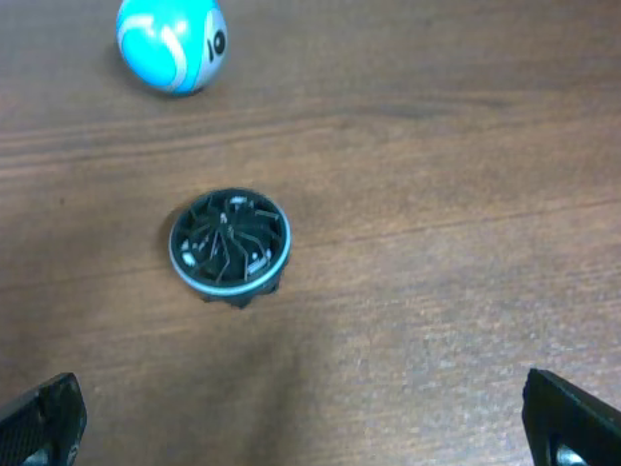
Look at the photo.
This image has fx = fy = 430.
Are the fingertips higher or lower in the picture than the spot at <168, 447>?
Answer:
In the picture, the fingertips appear higher than the spot at <168, 447>.
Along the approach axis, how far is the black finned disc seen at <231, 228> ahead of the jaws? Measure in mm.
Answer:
Roughly 102mm ahead of the tips.
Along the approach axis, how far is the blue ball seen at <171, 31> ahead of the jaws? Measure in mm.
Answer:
Roughly 170mm ahead of the tips.
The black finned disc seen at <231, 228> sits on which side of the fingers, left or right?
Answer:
left
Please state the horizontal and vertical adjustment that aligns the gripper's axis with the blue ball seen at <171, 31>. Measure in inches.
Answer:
You'd move 2.4in to the left and 3.0in up.
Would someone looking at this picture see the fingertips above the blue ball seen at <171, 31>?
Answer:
No.
